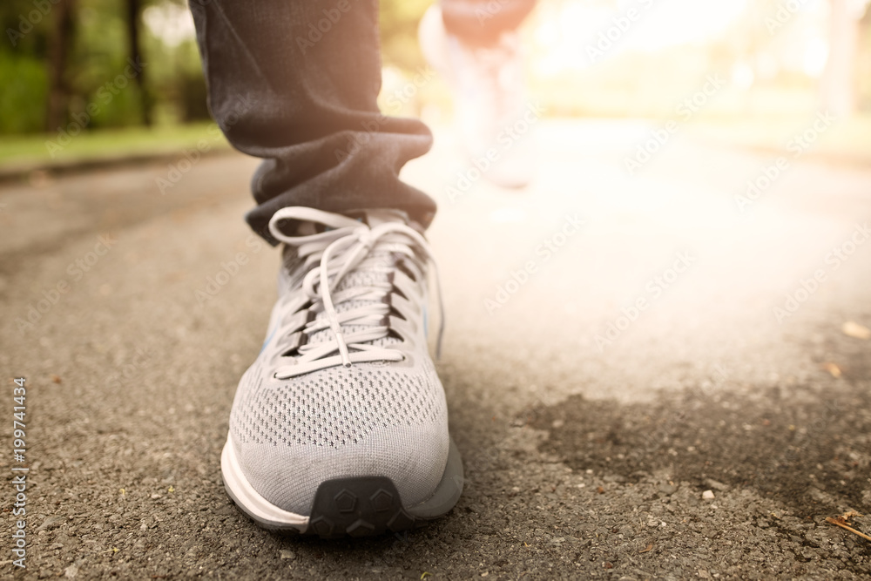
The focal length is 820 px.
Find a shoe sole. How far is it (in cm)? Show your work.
Position in the image: (345, 502)
Edges: (230, 496), (455, 503)
Size in pixels = √((455 − 230)² + (503 − 496)²) = 225 px
Actual size ≈ 9.9 cm
Depth = focal length × actual size ÷ size in pixels = 820 × 9.9 ÷ 225 = 36.1 cm
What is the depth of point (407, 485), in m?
0.370
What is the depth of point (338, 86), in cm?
49.3
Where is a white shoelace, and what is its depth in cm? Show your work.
Position in the image: (328, 275)
Edges: (346, 366), (347, 218)
Size in pixels = √((347 − 346)² + (366 − 218)²) = 148 px
Actual size ≈ 8.2 cm
Depth = focal length × actual size ÷ size in pixels = 820 × 8.2 ÷ 148 = 45.4 cm
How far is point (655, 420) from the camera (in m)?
0.483
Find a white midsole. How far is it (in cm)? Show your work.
Position in the image: (252, 494)
Edges: (220, 459), (304, 529)
Size in pixels = √((304 − 220)² + (529 − 459)²) = 109 px
Actual size ≈ 5.1 cm
Depth = focal length × actual size ÷ size in pixels = 820 × 5.1 ÷ 109 = 38.4 cm
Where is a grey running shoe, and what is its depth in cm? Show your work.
Position in the image: (344, 388)
Edges: (334, 537), (362, 212)
Size in pixels = √((362 − 334)² + (537 − 212)²) = 326 px
Actual size ≈ 15.8 cm
Depth = focal length × actual size ÷ size in pixels = 820 × 15.8 ÷ 326 = 39.7 cm
